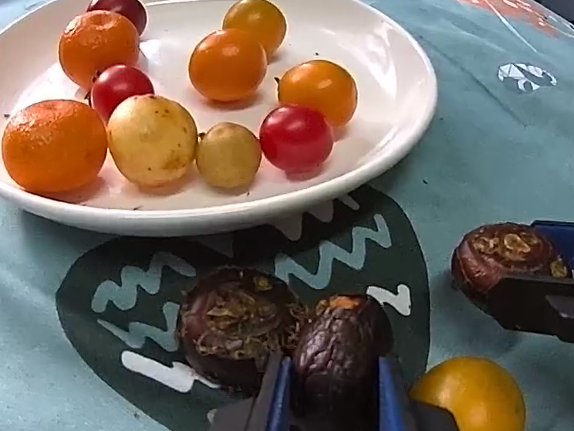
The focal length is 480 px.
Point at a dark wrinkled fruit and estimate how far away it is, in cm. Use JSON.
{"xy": [239, 316], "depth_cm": 14.2}
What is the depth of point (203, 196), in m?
0.189
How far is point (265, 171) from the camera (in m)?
0.202
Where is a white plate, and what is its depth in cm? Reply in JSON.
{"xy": [16, 72], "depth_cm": 21.6}
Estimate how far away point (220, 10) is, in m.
0.297
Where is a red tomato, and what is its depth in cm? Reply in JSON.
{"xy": [295, 134], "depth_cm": 18.8}
